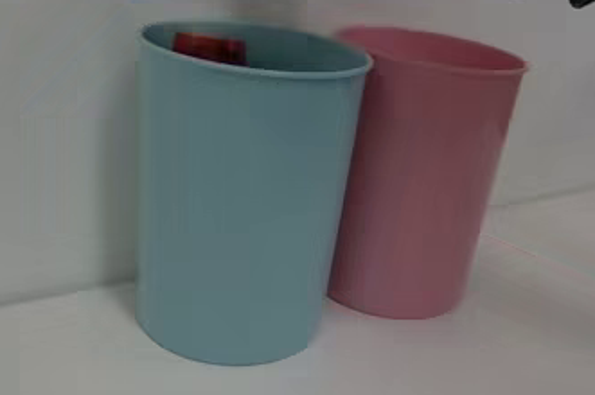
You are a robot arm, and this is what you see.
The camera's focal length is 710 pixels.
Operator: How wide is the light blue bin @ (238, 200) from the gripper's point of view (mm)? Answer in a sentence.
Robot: To fit around the light blue bin @ (238, 200), the fingers should spread 130 millimetres.
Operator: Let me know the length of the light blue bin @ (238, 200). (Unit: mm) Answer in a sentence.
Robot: Taking its longest dimension, the light blue bin @ (238, 200) measures about 255 millimetres.
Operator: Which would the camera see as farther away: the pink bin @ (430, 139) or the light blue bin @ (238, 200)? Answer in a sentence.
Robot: Of the pink bin @ (430, 139) and the light blue bin @ (238, 200), the one with the larger depth is the pink bin.
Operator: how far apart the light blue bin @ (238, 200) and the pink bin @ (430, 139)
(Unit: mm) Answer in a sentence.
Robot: Measured in 3D, the distance from the light blue bin @ (238, 200) to the pink bin @ (430, 139) is 151 millimetres.
